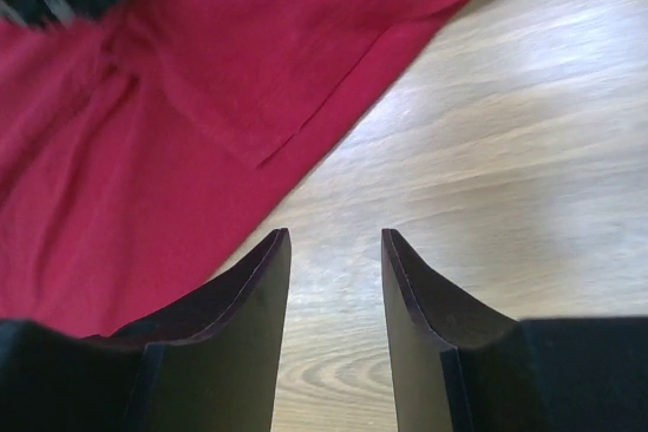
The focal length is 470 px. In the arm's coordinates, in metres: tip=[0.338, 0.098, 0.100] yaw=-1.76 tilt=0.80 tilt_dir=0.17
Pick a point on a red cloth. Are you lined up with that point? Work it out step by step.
Red cloth: at (138, 139)
Going straight down, the gripper lands at: (399, 195)
Error right in the image ≈ -0.152 m
Error up in the image ≈ 0.027 m
Image right, in the arm's axes = (cos(yaw), sin(yaw)) = (cos(-1.76), sin(-1.76)) = (-0.188, -0.982)
Image up, in the arm's axes = (-sin(yaw), cos(yaw)) = (0.982, -0.188)
Move = error right × image right + error up × image up = -0.152 × (-0.188, -0.982) + 0.027 × (0.982, -0.188) = (0.055, 0.144) m
Goal = tip + move = (0.338, 0.098) + (0.055, 0.144) = (0.393, 0.242) m
Distance to move = √(0.055² + 0.144²) = 0.154 m
Lined up (within 0.02 m)? 0.154 ≥ 0.02, so no
